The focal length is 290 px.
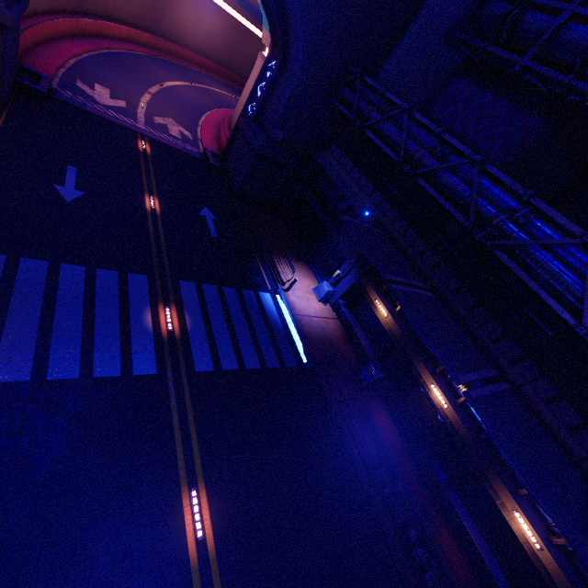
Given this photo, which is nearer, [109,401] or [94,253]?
[109,401]

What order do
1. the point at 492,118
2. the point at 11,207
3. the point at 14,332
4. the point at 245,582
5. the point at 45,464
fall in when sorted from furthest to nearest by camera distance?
the point at 492,118 → the point at 11,207 → the point at 14,332 → the point at 245,582 → the point at 45,464

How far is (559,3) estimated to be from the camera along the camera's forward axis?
13.1 meters

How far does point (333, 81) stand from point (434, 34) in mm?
6105

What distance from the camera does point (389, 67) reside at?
18.5 metres

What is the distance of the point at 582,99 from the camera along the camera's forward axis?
13.0 meters

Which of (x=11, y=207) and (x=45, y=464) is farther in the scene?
(x=11, y=207)

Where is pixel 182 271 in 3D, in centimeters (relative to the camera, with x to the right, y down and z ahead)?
(-520, -105, 1370)

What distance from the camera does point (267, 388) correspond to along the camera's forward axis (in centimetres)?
1202

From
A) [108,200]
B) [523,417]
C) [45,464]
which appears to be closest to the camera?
[45,464]

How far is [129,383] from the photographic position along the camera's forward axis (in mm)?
9148

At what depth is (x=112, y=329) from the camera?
10000 mm

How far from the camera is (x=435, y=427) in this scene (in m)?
13.8

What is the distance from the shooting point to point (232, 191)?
2197cm

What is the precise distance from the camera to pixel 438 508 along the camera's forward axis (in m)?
12.6

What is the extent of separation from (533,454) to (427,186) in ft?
35.2

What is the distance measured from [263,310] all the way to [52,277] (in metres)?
8.48

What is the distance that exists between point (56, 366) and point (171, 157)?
1682cm

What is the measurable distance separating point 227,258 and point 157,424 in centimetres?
954

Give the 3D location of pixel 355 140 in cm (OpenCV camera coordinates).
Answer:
(398, -1003, 1916)

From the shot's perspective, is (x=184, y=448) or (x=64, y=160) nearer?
(x=184, y=448)

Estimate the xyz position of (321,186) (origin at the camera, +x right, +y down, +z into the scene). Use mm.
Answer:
(1956, -7725, 21219)

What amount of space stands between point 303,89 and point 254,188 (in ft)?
23.3
